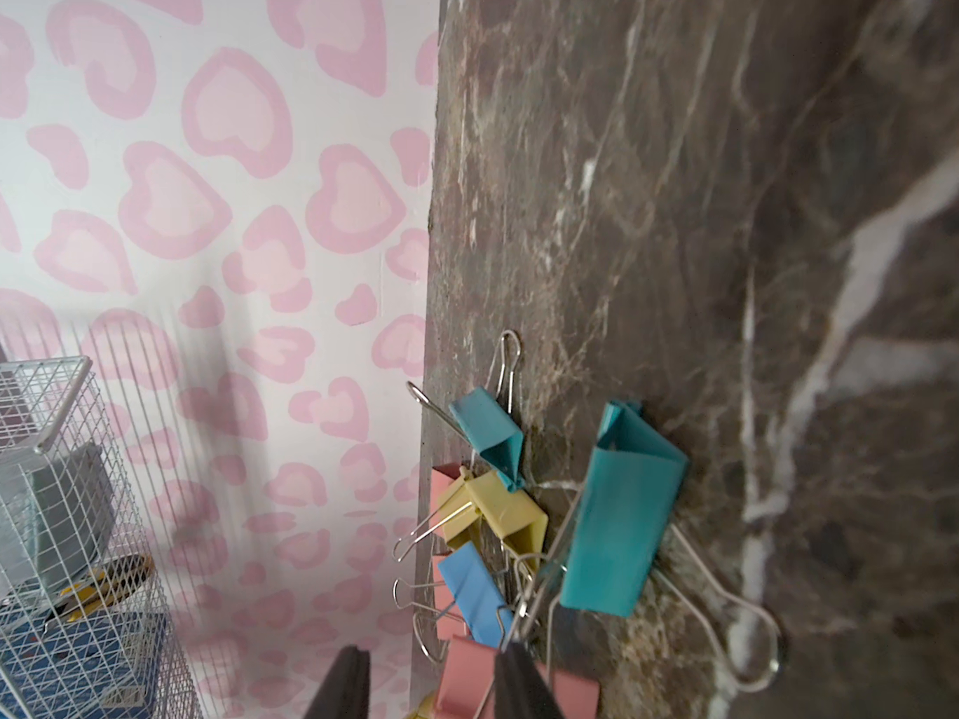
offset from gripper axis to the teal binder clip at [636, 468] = right: 1.9 inches, up: 1.1 inches
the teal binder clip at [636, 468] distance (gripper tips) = 2.5 inches
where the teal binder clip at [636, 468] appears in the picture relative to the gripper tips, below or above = above
